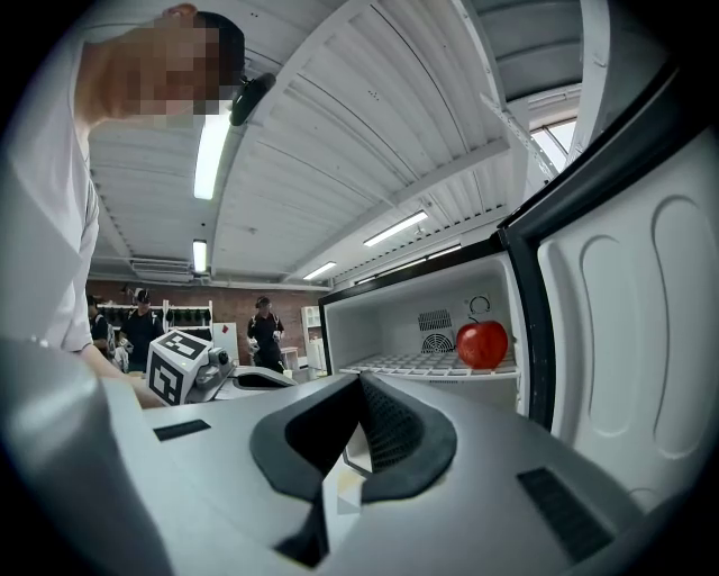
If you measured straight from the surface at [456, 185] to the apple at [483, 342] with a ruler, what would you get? 2.79 m.
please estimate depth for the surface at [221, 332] 3.00 m.
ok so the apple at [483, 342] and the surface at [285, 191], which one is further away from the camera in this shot The surface at [285, 191].
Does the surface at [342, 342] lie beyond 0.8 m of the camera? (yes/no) No.
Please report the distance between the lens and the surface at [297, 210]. 2.28 m.
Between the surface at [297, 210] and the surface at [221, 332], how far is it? 3.00 m.
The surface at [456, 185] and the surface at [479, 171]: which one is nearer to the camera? The surface at [479, 171].
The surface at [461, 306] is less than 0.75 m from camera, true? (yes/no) Yes.
